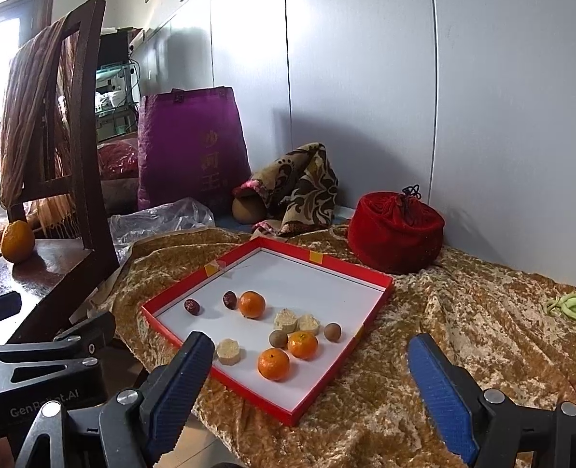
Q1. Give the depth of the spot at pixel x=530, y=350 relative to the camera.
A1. 10.5 inches

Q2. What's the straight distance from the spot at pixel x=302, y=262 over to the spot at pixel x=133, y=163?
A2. 22.3 inches

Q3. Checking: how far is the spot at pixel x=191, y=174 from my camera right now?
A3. 24.4 inches

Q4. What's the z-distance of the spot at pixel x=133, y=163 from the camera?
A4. 28.9 inches

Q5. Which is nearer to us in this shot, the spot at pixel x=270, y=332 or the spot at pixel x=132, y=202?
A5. the spot at pixel x=270, y=332

